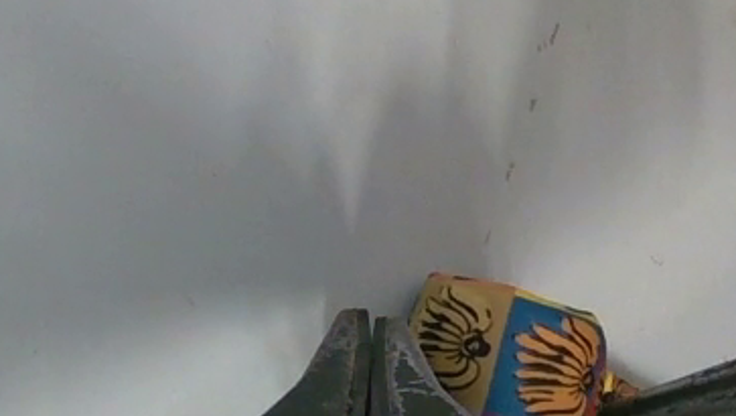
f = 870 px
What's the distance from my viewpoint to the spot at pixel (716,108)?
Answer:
It's roughly 227 millimeters from the lens.
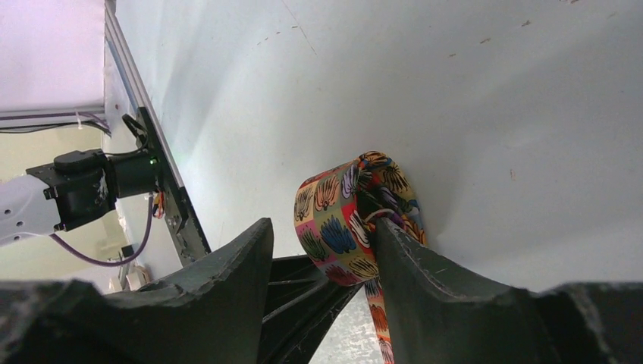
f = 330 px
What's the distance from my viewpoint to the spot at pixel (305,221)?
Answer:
It's roughly 162 millimeters from the lens.
